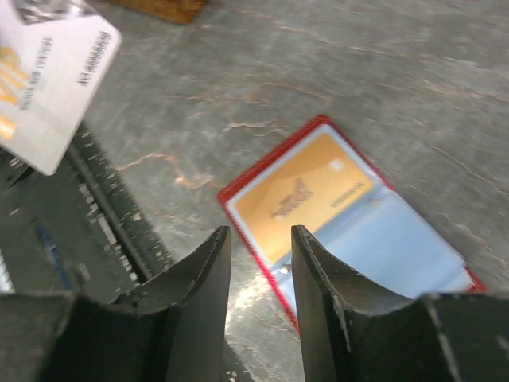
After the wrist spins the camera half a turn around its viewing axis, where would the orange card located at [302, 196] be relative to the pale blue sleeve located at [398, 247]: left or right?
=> Right.
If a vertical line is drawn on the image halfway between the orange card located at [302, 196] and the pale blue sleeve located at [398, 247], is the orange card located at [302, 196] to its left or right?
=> Left.
